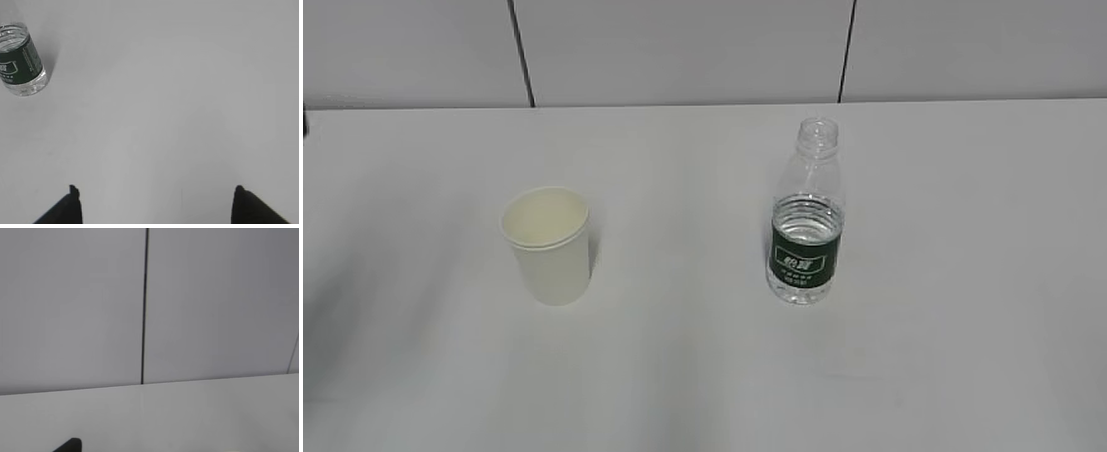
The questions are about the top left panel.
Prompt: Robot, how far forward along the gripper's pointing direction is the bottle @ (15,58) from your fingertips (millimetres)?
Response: 318 mm

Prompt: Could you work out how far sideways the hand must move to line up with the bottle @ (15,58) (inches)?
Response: 7 in left

